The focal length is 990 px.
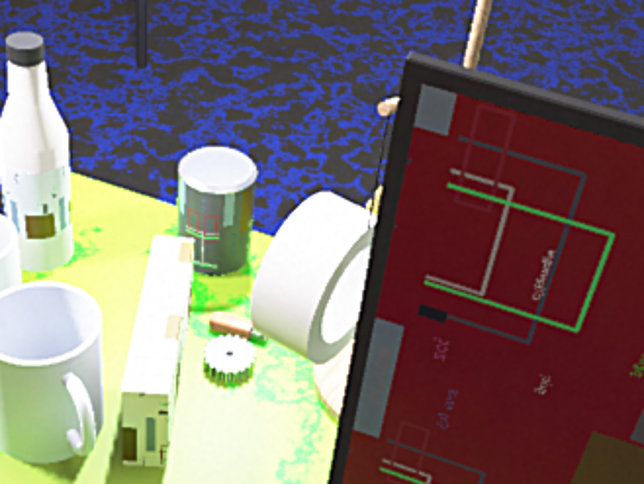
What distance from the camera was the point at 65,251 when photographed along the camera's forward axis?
0.973 metres

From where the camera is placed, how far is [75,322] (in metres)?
0.812

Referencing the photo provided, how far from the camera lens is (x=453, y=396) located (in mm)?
499

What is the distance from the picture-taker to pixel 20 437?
0.778 metres

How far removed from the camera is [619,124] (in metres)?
0.383

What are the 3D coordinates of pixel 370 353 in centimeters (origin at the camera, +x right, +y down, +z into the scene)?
(2.5, 5.7, 50.1)

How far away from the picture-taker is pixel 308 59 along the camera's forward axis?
107.00 inches

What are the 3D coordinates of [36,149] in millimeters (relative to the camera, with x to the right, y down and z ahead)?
(-249, -81, 883)

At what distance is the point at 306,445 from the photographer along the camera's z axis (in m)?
0.837

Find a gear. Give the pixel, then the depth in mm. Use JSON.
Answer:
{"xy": [230, 359], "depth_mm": 886}

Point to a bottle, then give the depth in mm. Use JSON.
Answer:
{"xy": [34, 161], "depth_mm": 889}

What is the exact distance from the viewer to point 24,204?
91.7 cm

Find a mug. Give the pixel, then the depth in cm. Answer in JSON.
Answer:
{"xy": [42, 388], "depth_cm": 74.3}
